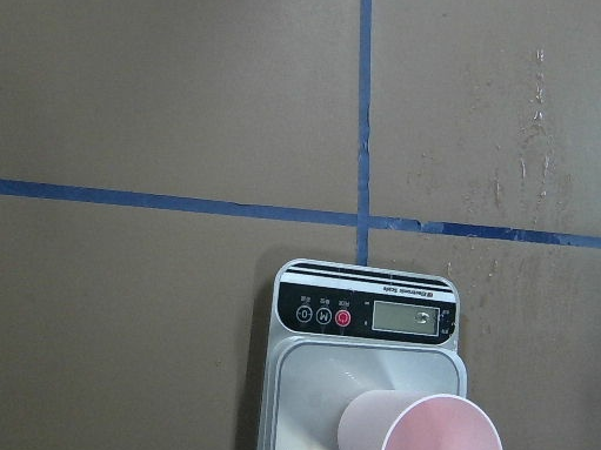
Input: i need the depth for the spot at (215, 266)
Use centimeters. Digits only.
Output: 38.8
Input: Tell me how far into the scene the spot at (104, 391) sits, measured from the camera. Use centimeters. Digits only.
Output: 35.6
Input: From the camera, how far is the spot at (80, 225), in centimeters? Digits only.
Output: 36.3
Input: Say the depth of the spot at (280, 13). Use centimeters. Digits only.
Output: 42.7
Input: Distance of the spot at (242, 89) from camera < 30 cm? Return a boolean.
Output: False
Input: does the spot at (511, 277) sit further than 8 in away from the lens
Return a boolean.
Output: True
